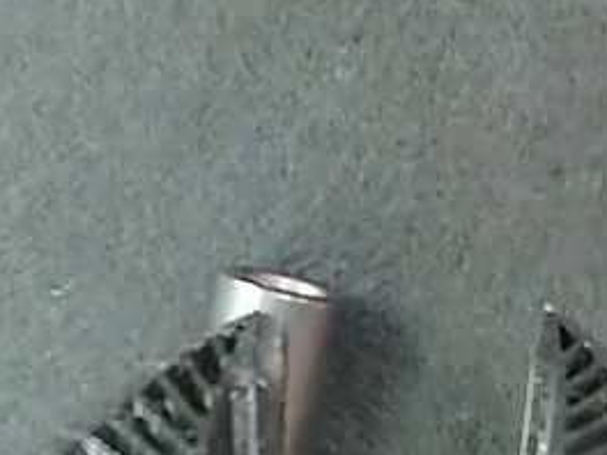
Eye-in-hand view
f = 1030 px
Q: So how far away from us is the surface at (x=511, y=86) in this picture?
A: approximately 140 mm
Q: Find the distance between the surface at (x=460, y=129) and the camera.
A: approximately 141 mm
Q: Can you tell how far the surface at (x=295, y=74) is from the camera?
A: approximately 145 mm
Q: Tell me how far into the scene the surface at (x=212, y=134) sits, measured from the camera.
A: approximately 148 mm
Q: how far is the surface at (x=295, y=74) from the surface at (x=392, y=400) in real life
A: approximately 48 mm
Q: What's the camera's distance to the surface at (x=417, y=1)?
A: approximately 141 mm
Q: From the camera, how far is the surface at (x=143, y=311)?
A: approximately 152 mm
